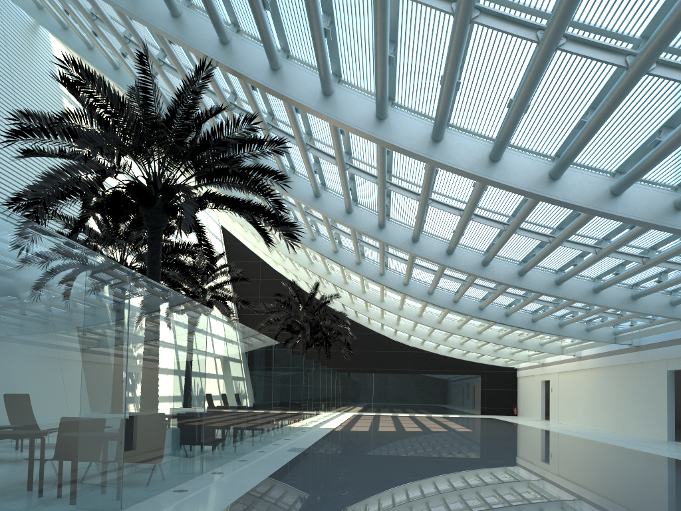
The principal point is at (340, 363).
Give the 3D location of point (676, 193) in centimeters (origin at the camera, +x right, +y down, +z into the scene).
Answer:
(510, -258, 881)

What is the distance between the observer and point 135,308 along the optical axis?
21.5 feet

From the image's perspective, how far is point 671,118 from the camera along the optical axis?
7.24 meters

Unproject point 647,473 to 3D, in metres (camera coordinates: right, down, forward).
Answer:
(5.70, 2.04, 10.76)

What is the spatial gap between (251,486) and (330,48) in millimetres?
6572

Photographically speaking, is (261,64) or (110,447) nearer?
(110,447)

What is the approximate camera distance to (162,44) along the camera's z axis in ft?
36.6

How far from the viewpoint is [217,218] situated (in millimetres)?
40629

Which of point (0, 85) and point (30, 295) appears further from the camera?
point (0, 85)

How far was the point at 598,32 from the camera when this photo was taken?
6.13m

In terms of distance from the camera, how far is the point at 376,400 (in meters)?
38.5

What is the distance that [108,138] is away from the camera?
837 cm

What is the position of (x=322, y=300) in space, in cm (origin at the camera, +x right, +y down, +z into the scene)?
(-87, -309, 2848)

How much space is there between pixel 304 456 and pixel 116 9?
944 centimetres

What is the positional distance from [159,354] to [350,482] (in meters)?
3.52

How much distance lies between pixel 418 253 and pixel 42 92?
1361 centimetres

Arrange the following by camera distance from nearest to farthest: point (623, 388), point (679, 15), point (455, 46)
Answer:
1. point (679, 15)
2. point (455, 46)
3. point (623, 388)

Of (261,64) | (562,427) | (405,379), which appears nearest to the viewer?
(261,64)

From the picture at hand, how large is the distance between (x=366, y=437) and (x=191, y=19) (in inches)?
475

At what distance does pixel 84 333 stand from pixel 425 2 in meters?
4.97

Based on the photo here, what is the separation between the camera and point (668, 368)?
18.4 meters

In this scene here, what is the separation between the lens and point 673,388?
18.5m
